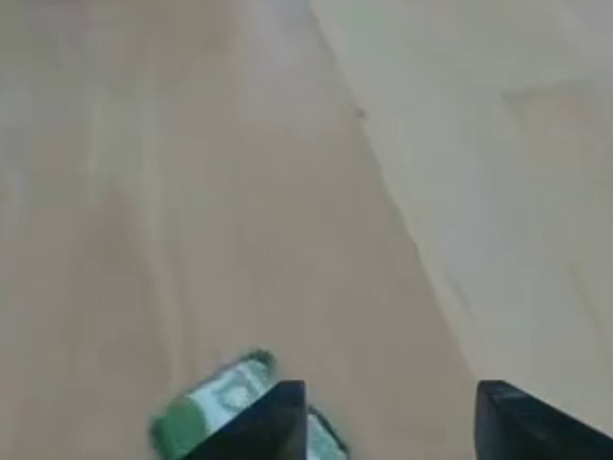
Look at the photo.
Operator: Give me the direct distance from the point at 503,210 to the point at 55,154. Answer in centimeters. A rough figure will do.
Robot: I get 15 centimeters.
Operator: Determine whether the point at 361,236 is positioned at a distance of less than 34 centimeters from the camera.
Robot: yes
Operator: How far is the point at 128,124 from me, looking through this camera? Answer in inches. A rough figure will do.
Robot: About 10 inches.
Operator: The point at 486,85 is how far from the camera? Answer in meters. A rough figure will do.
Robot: Roughly 0.24 meters from the viewpoint.
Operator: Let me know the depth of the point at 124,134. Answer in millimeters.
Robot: About 240 millimeters from the camera.
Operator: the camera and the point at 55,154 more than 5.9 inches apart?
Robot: yes
